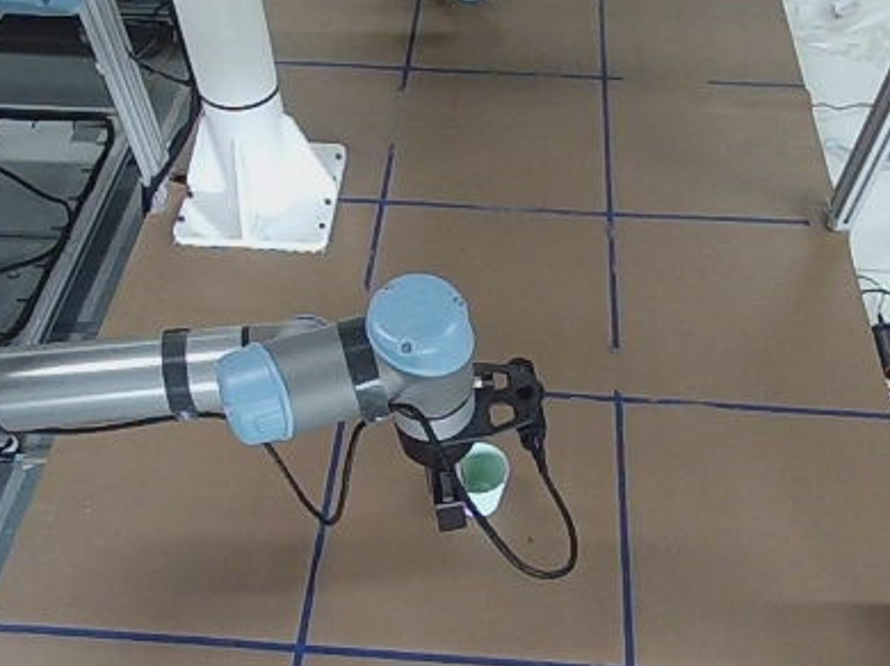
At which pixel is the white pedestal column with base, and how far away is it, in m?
(259, 181), 1.383 m
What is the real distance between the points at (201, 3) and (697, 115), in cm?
94.7
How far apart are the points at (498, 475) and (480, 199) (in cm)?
62.5
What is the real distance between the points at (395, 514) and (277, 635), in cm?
21.6
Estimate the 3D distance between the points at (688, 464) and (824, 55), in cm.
127.2
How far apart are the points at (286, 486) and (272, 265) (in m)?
0.428
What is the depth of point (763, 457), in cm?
118.4
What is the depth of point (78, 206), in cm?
252.6
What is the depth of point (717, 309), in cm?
134.7
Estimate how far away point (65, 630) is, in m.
1.036
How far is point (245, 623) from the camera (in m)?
1.040
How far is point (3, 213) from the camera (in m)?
2.506
